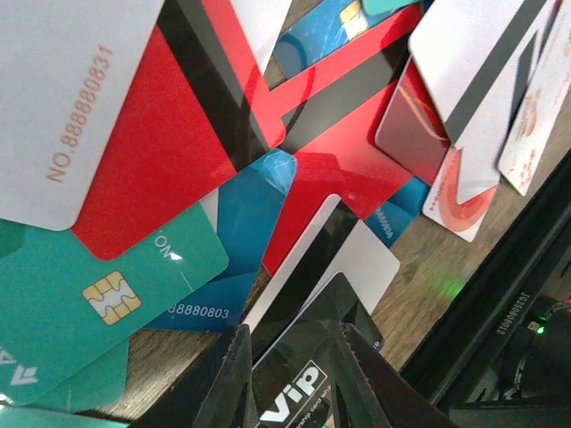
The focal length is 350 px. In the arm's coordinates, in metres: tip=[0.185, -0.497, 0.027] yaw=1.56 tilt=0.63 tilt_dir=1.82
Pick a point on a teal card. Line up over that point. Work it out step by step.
Teal card: pixel (98, 385)
Going straight down, the gripper lands at: (262, 319)
Offset right in the image ≈ -0.046 m
Offset up in the image ≈ -0.001 m
Image right, in the arm's axes = (cos(yaw), sin(yaw)) = (cos(1.56), sin(1.56)) = (0.011, 1.000)
Image up, in the arm's axes = (-sin(yaw), cos(yaw)) = (-1.000, 0.011)
Move = offset right × image right + offset up × image up = -0.046 × (0.011, 1.000) + (-0.001) × (-1.000, 0.011) = (0.000, -0.046) m
Goal = tip + move = (0.185, -0.497) + (0.000, -0.046) = (0.185, -0.543) m
Distance to move = √(0.000² + (-0.046)²) = 0.046 m
Already lined up (within 0.02 m)? 0.046 ≥ 0.02, so no
